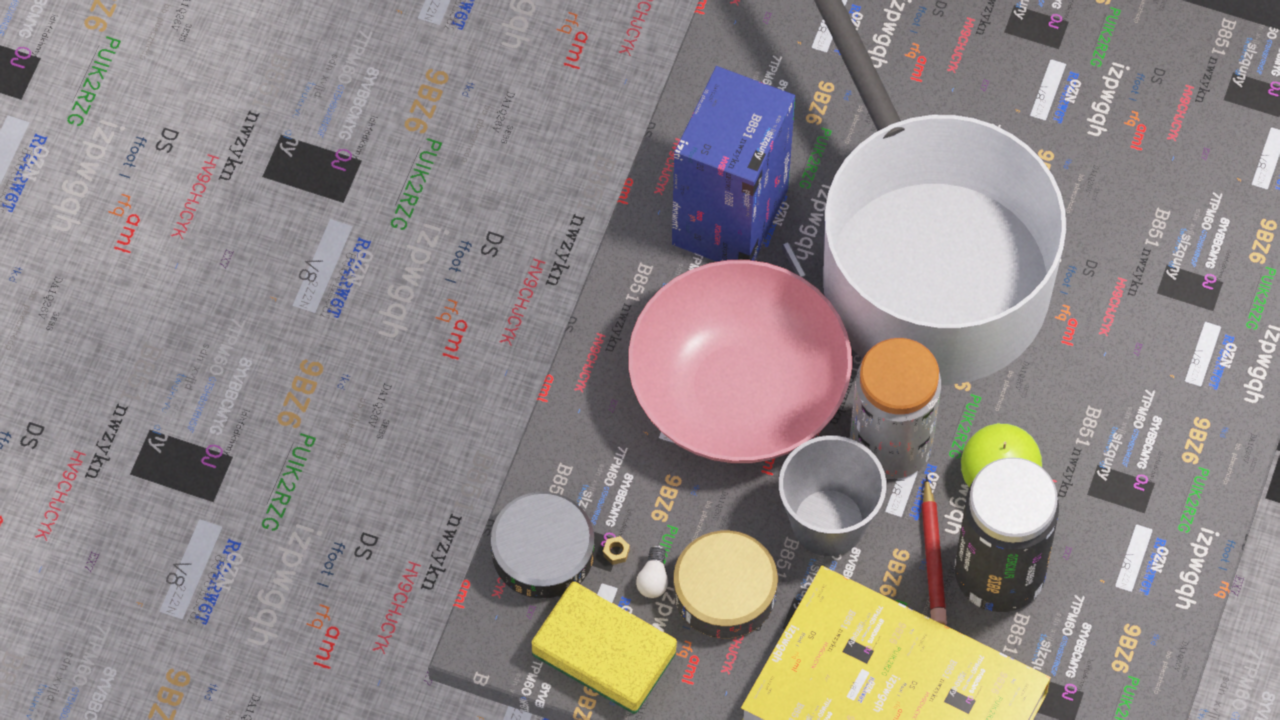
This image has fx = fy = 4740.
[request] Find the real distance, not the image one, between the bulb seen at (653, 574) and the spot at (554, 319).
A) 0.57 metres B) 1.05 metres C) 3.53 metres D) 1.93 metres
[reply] B
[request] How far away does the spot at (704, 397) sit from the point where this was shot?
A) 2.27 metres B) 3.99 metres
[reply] B
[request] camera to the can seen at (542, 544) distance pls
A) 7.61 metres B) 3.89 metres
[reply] B
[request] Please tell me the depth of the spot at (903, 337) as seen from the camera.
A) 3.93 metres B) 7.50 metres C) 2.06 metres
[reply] A
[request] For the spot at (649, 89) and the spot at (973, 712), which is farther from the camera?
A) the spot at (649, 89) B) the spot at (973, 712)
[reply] A
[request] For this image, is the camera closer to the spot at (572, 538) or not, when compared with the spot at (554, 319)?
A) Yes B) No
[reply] A
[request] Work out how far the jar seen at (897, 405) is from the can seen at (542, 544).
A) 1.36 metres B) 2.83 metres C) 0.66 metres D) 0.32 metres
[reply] D
